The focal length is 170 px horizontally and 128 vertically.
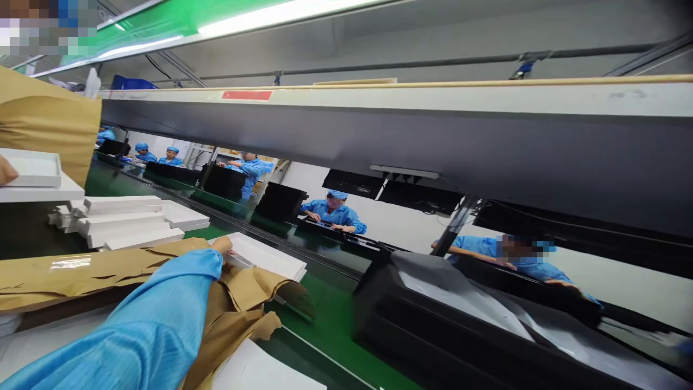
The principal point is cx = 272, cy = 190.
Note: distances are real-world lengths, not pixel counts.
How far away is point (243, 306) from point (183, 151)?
458.8 cm

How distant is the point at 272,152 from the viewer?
150.5 cm

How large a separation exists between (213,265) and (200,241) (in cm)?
21.0

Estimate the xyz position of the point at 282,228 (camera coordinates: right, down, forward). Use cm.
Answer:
(9.3, 48.9, 162.2)

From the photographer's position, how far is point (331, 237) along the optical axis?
130.0cm

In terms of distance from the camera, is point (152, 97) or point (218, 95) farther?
point (152, 97)

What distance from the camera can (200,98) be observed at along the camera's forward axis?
54.0 centimetres

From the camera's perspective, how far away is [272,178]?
2582 mm

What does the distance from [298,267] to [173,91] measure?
0.91 meters

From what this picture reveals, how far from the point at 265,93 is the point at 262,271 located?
600mm

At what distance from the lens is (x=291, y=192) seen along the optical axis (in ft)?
4.79

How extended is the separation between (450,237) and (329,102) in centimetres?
125.0

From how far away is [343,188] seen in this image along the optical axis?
118.2 cm

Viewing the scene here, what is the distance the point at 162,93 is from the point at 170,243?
70.1cm

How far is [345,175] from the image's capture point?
3.947 feet

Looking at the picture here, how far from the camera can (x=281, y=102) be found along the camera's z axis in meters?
0.42

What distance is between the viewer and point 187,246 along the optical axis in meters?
0.46

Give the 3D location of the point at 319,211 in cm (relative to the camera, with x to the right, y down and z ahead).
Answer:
(44.1, 25.8, 157.9)

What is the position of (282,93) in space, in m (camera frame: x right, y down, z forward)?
(0.023, -0.321, 0.419)
